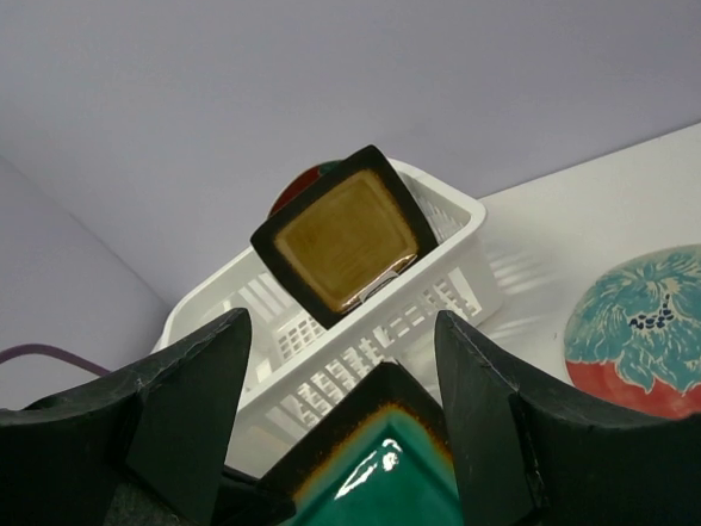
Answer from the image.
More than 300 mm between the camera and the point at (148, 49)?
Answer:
Yes.
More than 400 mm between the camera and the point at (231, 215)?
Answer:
Yes.
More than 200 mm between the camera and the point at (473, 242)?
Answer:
Yes.
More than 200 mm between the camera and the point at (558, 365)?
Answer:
Yes.
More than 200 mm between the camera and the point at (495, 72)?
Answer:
Yes.
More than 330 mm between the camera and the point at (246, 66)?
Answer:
Yes.
